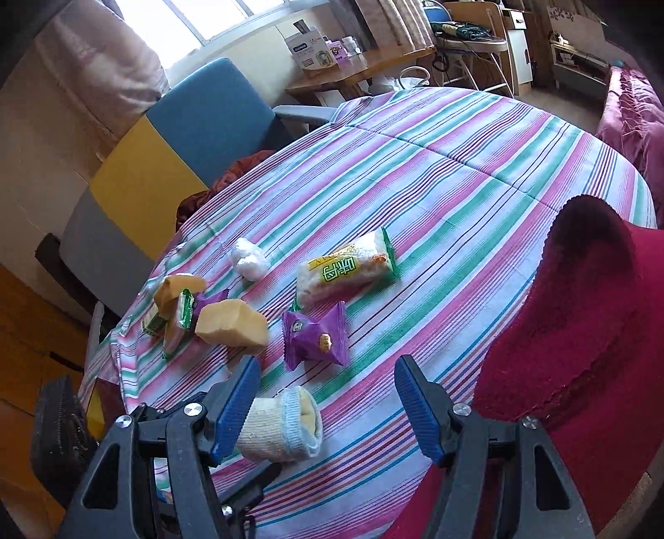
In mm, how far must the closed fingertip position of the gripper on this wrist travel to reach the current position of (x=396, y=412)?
82

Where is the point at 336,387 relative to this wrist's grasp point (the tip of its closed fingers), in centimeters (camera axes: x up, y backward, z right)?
(-4.3, -6.8, 0.7)

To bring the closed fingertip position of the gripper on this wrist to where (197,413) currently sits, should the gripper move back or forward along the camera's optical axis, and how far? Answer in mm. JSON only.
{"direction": "back", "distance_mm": 59}

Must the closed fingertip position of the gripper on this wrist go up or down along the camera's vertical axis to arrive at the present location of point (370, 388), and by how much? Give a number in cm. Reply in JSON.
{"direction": "down", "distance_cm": 4.0}

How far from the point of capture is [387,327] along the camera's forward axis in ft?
0.671

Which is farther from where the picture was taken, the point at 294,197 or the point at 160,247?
the point at 160,247

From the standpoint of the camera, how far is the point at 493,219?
0.676 ft

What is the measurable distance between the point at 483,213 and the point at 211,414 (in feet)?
0.888

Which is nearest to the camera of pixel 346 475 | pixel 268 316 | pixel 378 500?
pixel 378 500

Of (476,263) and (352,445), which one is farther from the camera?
(476,263)

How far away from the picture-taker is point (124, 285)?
2.845ft

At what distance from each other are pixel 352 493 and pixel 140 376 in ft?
1.267

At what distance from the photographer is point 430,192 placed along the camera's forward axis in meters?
0.258

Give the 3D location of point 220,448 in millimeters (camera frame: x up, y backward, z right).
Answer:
(-50, -63, -33)

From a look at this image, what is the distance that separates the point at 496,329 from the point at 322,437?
0.513 feet

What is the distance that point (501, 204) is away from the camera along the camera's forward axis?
8.21 inches

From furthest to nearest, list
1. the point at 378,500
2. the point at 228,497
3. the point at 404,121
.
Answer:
the point at 404,121 → the point at 378,500 → the point at 228,497

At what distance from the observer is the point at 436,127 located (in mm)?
322

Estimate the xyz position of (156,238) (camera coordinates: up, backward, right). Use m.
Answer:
(0.201, -0.835, -0.674)

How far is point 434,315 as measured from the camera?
0.191 metres

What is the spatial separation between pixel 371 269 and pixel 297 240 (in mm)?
131

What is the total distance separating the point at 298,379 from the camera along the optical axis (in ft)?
0.709

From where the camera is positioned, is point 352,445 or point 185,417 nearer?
point 185,417

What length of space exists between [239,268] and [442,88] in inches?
22.26

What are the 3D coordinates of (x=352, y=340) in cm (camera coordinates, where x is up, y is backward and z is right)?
(-4.3, -21.4, 2.2)

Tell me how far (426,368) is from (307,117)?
0.712 metres

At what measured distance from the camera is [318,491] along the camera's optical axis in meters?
0.153
